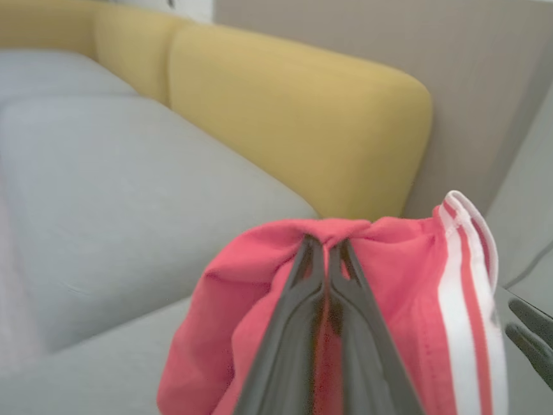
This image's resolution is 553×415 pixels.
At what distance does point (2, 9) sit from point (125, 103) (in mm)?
1449

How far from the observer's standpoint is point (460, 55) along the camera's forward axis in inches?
29.10

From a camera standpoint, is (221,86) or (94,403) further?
(221,86)

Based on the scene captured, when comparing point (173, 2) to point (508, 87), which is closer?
point (508, 87)

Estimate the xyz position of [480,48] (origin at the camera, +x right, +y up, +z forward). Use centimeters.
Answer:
(49.5, 39.2, 69.7)

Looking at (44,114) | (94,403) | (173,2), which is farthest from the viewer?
(173,2)

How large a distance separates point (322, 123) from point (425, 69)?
0.340 m

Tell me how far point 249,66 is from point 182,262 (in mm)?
706

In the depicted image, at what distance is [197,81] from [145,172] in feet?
2.072

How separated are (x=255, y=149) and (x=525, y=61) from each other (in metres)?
0.763

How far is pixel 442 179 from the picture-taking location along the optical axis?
832 millimetres

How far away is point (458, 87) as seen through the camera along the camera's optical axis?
0.757 metres

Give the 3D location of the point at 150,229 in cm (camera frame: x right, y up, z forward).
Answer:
(-22.8, -4.2, 61.2)

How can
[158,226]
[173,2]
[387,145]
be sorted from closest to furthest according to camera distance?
[158,226]
[387,145]
[173,2]

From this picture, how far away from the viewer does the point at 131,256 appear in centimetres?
55.6

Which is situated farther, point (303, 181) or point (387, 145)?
point (303, 181)

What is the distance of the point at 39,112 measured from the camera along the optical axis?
109.9 centimetres

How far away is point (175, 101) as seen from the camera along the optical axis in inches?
57.96

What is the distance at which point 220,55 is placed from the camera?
114.7cm

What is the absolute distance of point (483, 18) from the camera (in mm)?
681

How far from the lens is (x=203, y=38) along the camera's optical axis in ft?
4.146

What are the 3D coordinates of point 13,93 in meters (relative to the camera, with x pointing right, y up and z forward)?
(-0.961, 0.419, 1.263)

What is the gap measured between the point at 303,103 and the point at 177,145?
398 millimetres
